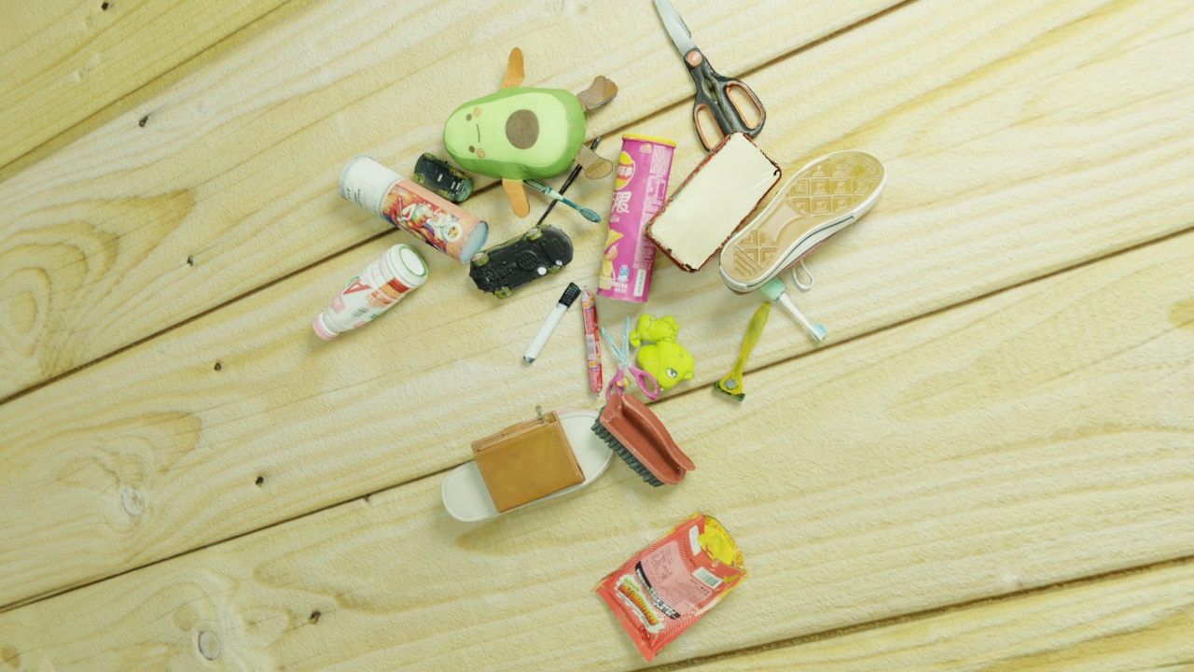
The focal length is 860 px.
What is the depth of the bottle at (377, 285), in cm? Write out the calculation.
Opposite edges: (318, 336), (419, 255)
Real span across the view ~ 19.1 cm
Apparent span = sqrt((419 - 318)**2 + (336 - 255)**2) = 129 px
Distance = focal length * real span / apparent span = 860 * 19.1 / 129 = 127.3 cm
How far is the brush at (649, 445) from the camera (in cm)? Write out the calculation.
Opposite edges: (605, 404), (682, 479)
Real span across the view ~ 14.2 cm
Apparent span = sqrt((682 - 605)**2 + (479 - 404)**2) = 107 px
Distance = focal length * real span / apparent span = 860 * 14.2 / 107 = 114.1 cm
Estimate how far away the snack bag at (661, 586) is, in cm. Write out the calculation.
Opposite edges: (620, 623), (732, 539)
Real span across the view ~ 19.0 cm
Apparent span = sqrt((732 - 620)**2 + (623 - 539)**2) = 140 px
Distance = focal length * real span / apparent span = 860 * 19.0 / 140 = 116.7 cm
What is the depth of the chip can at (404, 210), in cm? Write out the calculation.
Opposite edges: (343, 170), (482, 247)
Real span across the view ~ 22.6 cm
Apparent span = sqrt((482 - 343)**2 + (247 - 170)**2) = 159 px
Distance = focal length * real span / apparent span = 860 * 22.6 / 159 = 122.2 cm
